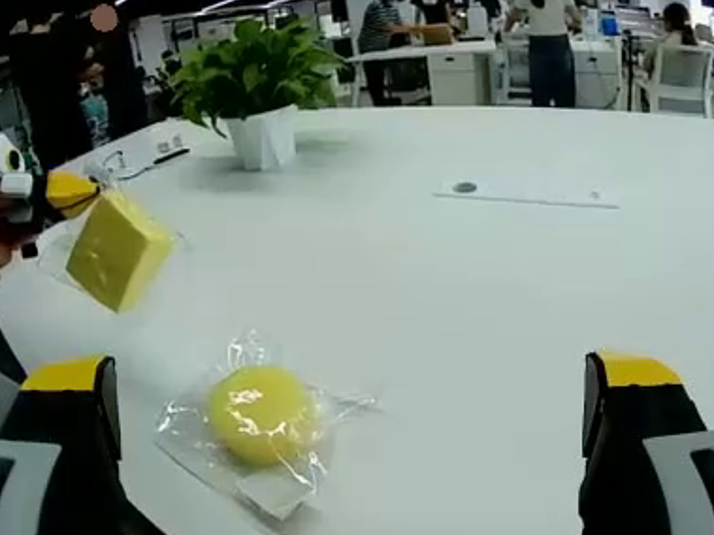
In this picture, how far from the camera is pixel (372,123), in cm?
Around 102.3 centimeters.
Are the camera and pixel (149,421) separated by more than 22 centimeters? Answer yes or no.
Yes.
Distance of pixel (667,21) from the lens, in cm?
Around 149.0 centimeters.
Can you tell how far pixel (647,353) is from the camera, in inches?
Around 11.0 inches.
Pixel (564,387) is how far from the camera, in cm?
Around 28.2 centimeters.
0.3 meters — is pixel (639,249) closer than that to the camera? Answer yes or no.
No.
